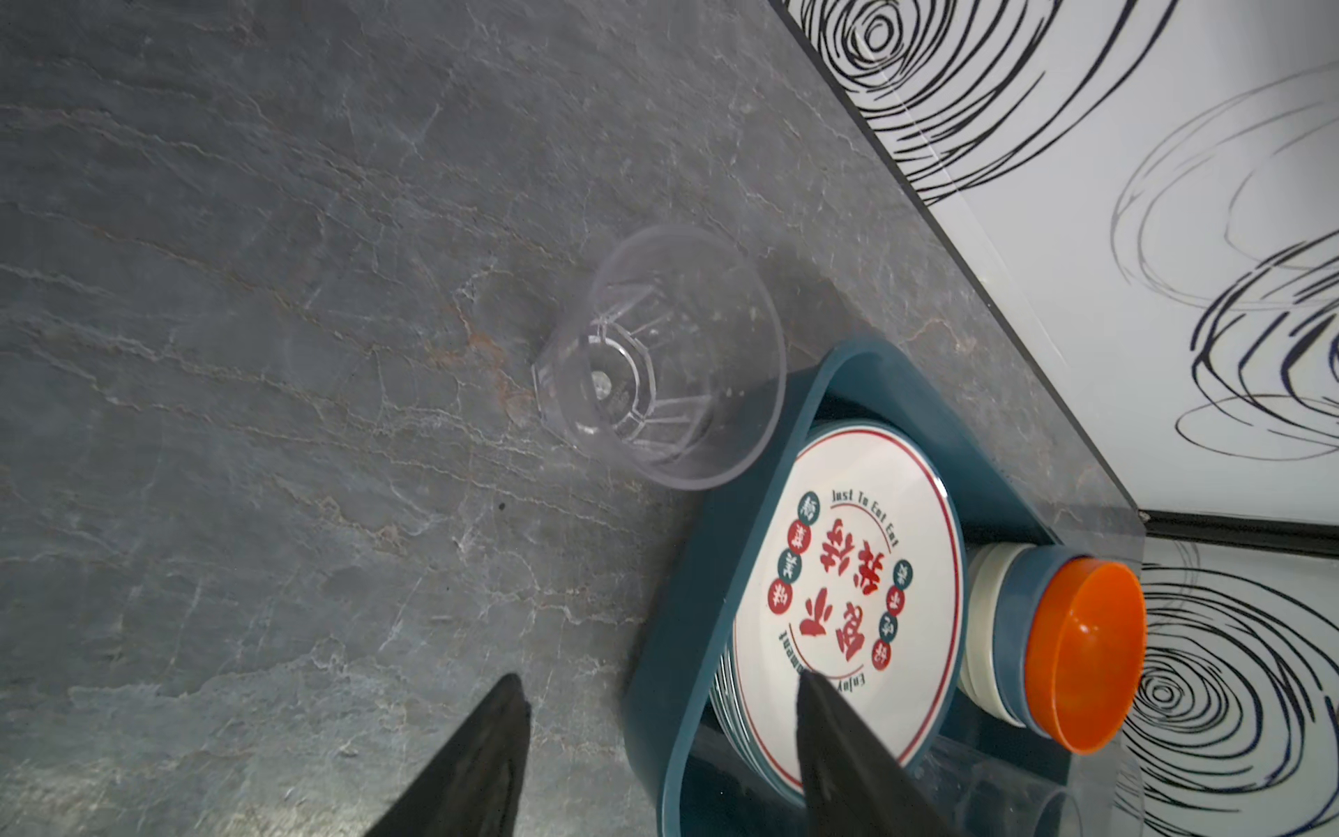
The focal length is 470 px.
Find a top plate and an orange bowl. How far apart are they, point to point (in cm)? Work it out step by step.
Top plate: pixel (853, 594), depth: about 28.7 cm
Orange bowl: pixel (1090, 623), depth: about 32.0 cm
Gap in the image plane: about 17.8 cm
Depth gap = 32.0 - 28.7 = 3.3 cm
Distance = sqrt(gap in the image plane^2 + depth gap^2) = sqrt(17.8^2 + 3.3^2) = 18.1 cm
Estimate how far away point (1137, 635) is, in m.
0.317
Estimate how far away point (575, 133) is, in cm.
23.6
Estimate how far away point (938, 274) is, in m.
0.404
